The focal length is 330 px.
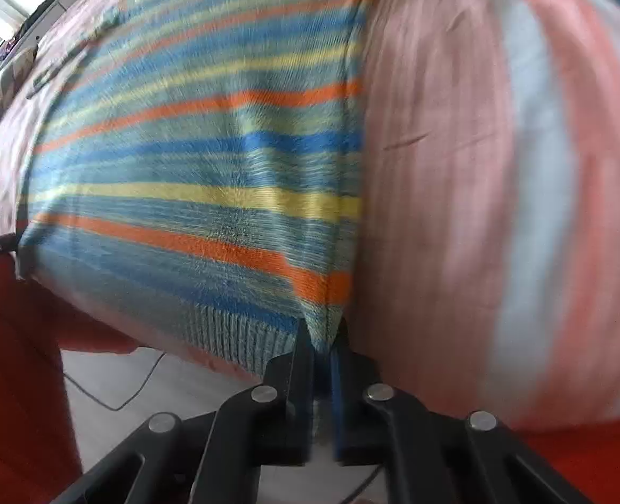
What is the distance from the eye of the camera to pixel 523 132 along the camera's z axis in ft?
0.373

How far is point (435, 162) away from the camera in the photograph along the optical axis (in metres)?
0.126

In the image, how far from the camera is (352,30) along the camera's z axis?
0.509ft

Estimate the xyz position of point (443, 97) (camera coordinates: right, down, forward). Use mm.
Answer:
(63, -72, 132)

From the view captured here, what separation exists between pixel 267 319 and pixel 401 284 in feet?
0.191

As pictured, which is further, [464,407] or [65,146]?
[65,146]

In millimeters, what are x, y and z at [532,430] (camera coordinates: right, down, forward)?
(92, 76, 97)

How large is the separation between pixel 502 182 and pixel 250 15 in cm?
21.2

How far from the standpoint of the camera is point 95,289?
0.615 ft

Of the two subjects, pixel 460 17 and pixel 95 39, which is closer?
pixel 460 17

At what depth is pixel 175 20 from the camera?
9.51 inches

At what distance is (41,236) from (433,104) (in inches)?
12.34

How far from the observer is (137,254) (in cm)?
17.0

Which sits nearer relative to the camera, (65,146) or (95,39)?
(65,146)

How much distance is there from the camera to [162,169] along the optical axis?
0.574 ft

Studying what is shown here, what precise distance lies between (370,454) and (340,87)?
0.504 ft

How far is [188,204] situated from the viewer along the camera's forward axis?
0.527 ft
